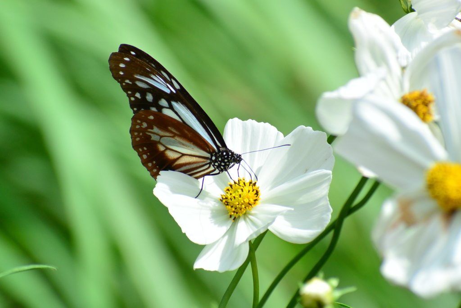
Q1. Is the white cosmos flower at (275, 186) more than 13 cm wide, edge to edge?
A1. No

